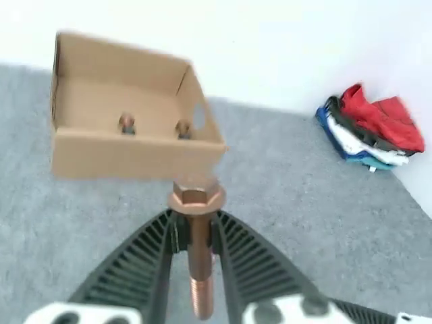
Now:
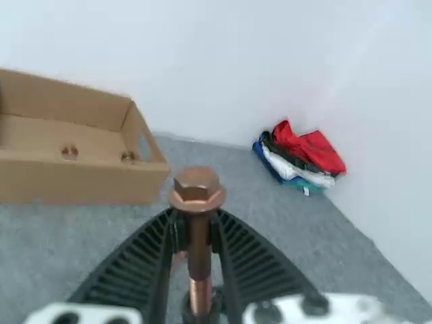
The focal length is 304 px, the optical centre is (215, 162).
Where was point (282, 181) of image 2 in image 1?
[346, 156]
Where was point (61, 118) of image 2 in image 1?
[118, 83]
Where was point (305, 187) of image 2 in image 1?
[372, 164]
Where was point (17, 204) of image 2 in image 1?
[77, 178]
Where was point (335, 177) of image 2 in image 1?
[409, 155]
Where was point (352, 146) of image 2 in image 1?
out of view
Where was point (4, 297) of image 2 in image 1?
[63, 274]
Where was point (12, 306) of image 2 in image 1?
[70, 284]
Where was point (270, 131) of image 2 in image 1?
[338, 96]
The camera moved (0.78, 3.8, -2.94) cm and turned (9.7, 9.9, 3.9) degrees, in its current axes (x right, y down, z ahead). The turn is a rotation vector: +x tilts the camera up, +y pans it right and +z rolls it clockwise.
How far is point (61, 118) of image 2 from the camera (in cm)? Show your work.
In image 1: (118, 83)
Lens distortion: small
Corrected for the turn = (118, 83) rotated by (-9.7, -9.9, -3.9) degrees = (56, 141)
Parallax in y = 141 − 118 = 23 px
Pixels from centre = 141 − 162 = -21 px
Depth = (focal length × move down − pixels from centre × move ahead) ÷ parallax = (304 × 3.8 − (-21) × (-2.94)) ÷ 23 = (1155.2 − 61.74) ÷ 23 = 1093.46 ÷ 23 = 47.5 cm
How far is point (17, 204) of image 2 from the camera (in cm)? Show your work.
In image 1: (77, 178)
Lens distortion: small
Corrected for the turn = (77, 178) rotated by (-9.7, -9.9, -3.9) degrees = (6, 248)
Parallax in y = 248 − 204 = 44 px
Pixels from centre = 248 − 162 = 86 px
Depth = (focal length × move down − pixels from centre × move ahead) ÷ parallax = (304 × 3.8 − 86 × (-2.94)) ÷ 44 = (1155.2 − (-252.84)) ÷ 44 = 1408.04 ÷ 44 = 32.0 cm
